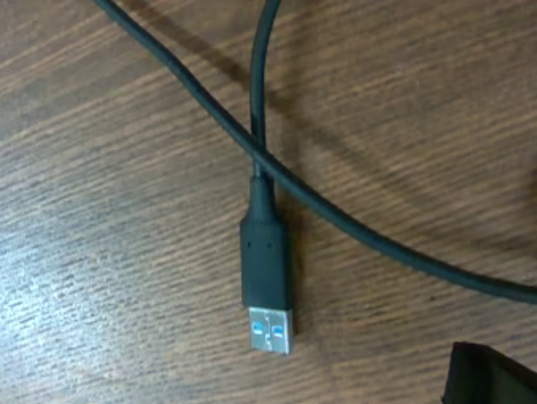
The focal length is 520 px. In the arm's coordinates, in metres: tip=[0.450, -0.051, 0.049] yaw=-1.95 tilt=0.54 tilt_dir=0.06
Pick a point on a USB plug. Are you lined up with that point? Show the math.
USB plug: at (267, 293)
Where the gripper would land: (256, 312)
Gap right in the image: about 0.003 m
Gap up in the image: about 0.006 m
Image right, in the arm's axes = (cos(yaw), sin(yaw)) = (cos(-1.95), sin(-1.95)) = (-0.370, -0.929)
Image up, in the arm's axes = (-sin(yaw), cos(yaw)) = (0.929, -0.370)
Move = gap right * image right + gap up * image up = 0.003 * (-0.370, -0.929) + 0.006 * (0.929, -0.370) = (0.004, -0.005) m
Target = tip + move = (0.450, -0.051) + (0.004, -0.005) = (0.454, -0.056) m
Distance to move = sqrt(0.004^2 + (-0.005)^2) = 0.006 m
Lined up (within 0.02 m)? 0.006 < 0.02, so yes
